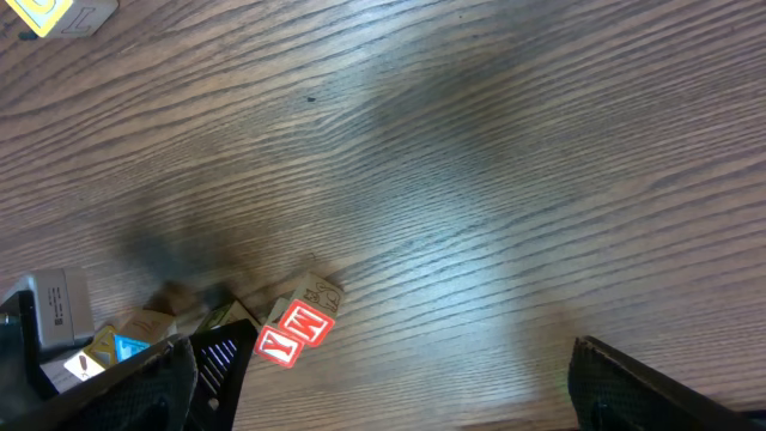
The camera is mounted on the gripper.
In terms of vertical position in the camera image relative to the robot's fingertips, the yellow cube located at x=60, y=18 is further up.
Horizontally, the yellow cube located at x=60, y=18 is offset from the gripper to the left.
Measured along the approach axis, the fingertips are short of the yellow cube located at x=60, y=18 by 135 mm.
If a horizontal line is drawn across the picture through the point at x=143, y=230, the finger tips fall below it.
